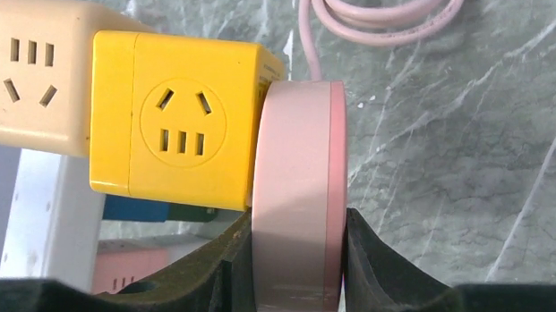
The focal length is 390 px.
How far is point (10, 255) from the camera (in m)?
0.26
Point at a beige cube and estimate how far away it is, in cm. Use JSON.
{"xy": [12, 56], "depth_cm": 13.4}
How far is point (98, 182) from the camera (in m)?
0.14
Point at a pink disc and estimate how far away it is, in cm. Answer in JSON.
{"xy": [298, 160], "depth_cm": 12.0}
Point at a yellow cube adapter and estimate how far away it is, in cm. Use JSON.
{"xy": [182, 133], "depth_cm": 13.2}
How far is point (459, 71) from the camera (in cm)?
24.0
